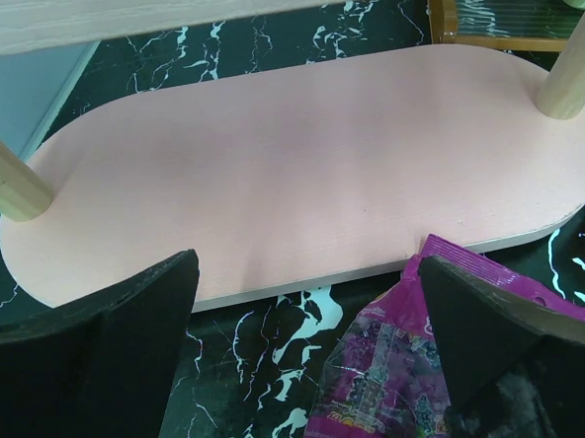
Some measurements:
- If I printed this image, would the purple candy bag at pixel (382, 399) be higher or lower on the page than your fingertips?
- In the image, the purple candy bag at pixel (382, 399) appears lower than the fingertips.
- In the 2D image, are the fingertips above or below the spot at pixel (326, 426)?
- In the 2D image, the fingertips are above the spot at pixel (326, 426).
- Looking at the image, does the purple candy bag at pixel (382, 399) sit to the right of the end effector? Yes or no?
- Yes
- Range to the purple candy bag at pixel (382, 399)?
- The distance from the camera to the purple candy bag at pixel (382, 399) is 16.3 cm.
